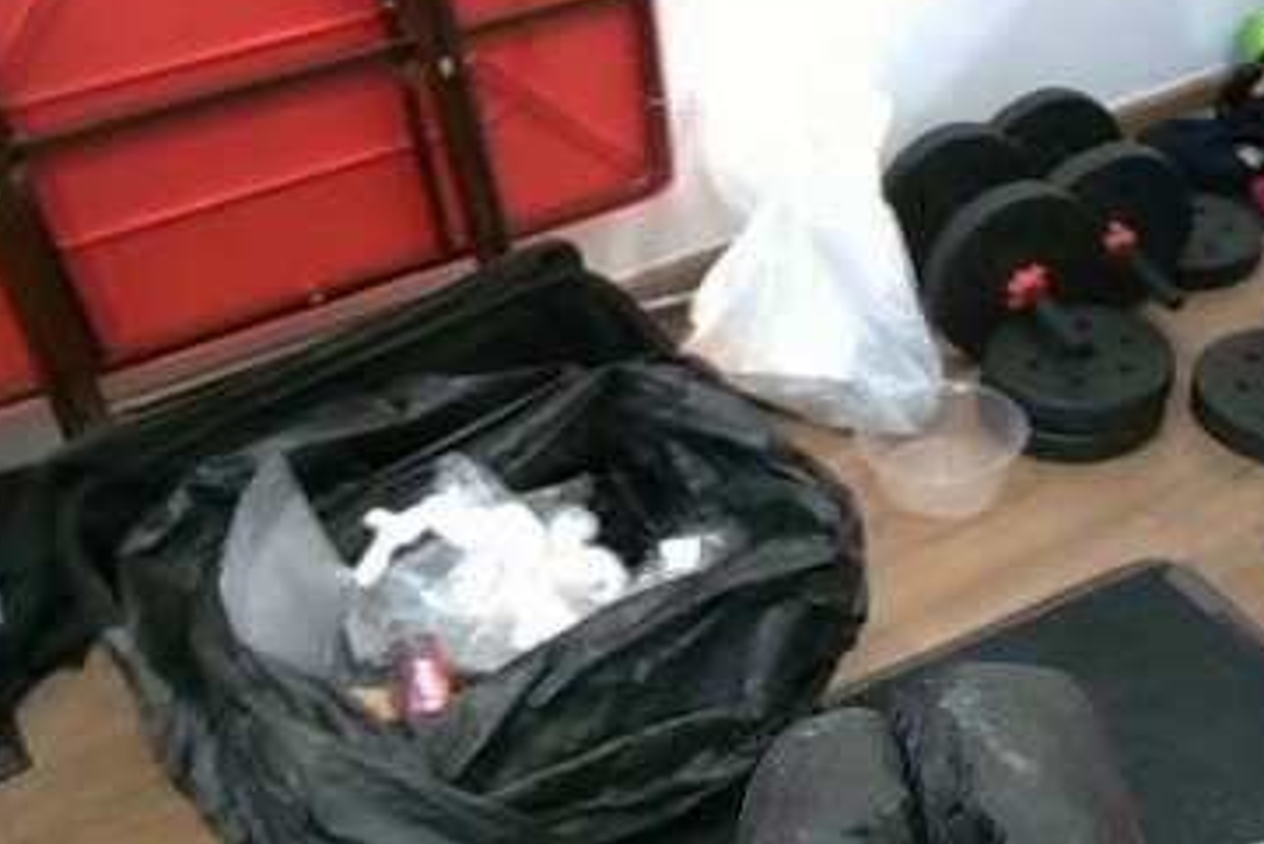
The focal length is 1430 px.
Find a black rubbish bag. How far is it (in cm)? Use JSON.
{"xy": [589, 765], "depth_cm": 94.3}
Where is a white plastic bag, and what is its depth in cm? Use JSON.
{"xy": [807, 309], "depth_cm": 144.3}
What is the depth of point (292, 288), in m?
1.32
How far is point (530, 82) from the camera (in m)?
1.35
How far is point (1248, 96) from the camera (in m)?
1.89
